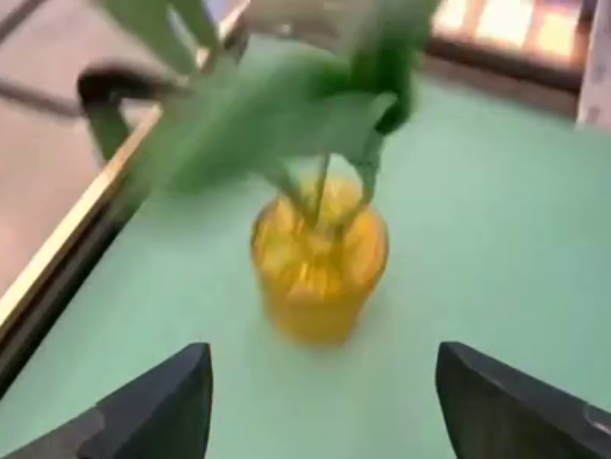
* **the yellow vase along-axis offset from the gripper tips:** 129 mm
